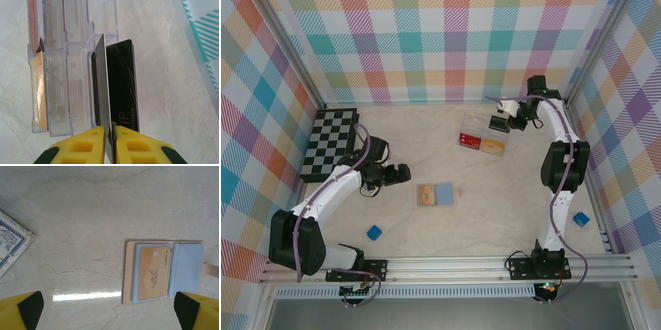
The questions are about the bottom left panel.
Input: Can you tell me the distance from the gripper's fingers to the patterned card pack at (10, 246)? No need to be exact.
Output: Approximately 121 millimetres.
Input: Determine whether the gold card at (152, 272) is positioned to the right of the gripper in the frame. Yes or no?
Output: Yes.
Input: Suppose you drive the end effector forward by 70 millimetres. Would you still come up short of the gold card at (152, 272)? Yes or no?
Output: Yes.
